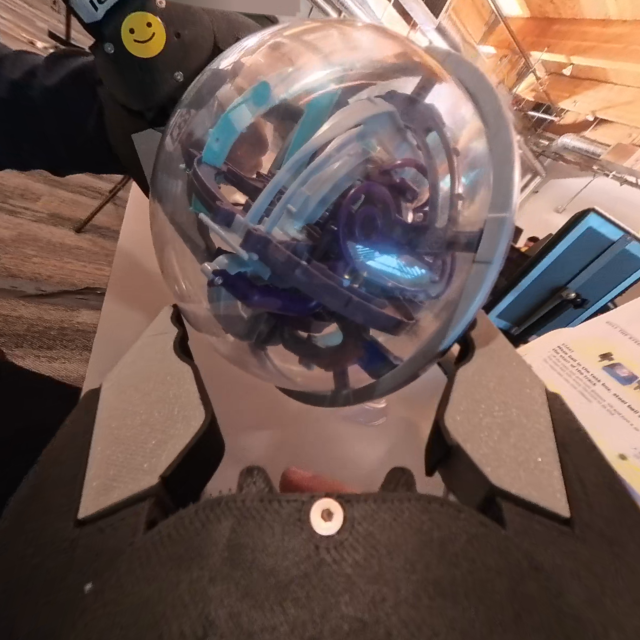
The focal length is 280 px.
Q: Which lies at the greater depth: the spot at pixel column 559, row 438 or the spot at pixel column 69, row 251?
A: the spot at pixel column 69, row 251
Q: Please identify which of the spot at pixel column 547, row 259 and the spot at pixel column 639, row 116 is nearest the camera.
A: the spot at pixel column 547, row 259
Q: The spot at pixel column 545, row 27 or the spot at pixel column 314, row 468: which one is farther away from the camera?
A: the spot at pixel column 545, row 27
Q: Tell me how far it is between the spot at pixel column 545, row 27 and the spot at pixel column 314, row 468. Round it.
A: 6.3 m
